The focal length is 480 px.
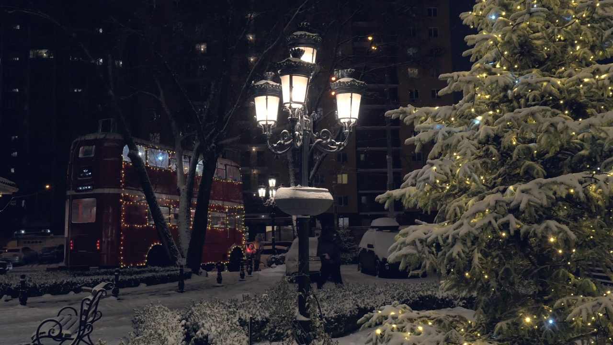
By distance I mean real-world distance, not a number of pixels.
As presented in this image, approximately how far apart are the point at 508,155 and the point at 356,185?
47.3 metres

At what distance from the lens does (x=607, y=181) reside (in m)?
4.54

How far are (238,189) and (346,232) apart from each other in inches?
360

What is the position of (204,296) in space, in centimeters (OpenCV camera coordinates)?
(-304, 371, 1439)

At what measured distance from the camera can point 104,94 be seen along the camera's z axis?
1867 cm

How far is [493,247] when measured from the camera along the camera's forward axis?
209 inches

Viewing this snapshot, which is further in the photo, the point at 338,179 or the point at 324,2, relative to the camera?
the point at 338,179

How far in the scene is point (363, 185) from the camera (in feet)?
176

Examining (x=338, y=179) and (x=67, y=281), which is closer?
(x=67, y=281)

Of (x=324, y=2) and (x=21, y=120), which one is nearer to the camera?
(x=324, y=2)

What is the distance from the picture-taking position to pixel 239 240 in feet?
81.6

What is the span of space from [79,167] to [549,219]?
17.2m

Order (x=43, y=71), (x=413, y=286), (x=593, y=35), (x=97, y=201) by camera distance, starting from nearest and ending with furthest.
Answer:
(x=593, y=35)
(x=413, y=286)
(x=97, y=201)
(x=43, y=71)

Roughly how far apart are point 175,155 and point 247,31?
20.7ft

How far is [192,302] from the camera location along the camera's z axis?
906cm

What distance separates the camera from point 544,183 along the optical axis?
4738 mm

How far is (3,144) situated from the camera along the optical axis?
240ft

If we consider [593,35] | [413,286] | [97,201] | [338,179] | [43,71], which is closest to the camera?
[593,35]

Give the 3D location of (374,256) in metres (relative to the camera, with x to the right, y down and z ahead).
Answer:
(2.75, 3.36, 19.41)

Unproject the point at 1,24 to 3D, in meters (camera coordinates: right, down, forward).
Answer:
(-49.07, -23.86, 77.62)

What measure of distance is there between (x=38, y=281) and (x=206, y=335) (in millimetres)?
10068

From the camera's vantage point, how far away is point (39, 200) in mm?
61969

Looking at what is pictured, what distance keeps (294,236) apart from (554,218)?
1951cm
